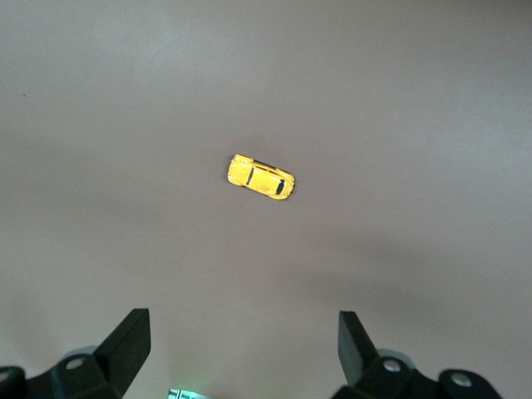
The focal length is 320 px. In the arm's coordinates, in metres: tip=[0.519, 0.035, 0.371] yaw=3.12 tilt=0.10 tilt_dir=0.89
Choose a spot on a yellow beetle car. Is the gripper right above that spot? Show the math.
Yellow beetle car: at (268, 180)
Spot straight below the gripper: (272, 194)
Gap right in the picture ≈ -0.006 m
Gap up in the picture ≈ 0.024 m
Picture right, in the arm's axes = (cos(yaw), sin(yaw)) = (cos(3.12), sin(3.12)) = (-1.000, 0.022)
Picture up, in the arm's axes = (-sin(yaw), cos(yaw)) = (-0.022, -1.000)
Move = gap right * picture right + gap up * picture up = -0.006 * (-1.000, 0.022) + 0.024 * (-0.022, -1.000) = (0.005, -0.024) m
New position = tip + move = (0.519, 0.035) + (0.005, -0.024) = (0.524, 0.011) m
Distance to move = sqrt(0.005^2 + (-0.024)^2) = 0.025 m
Lined up (within 0.02 m)? 0.025 >= 0.02, so no
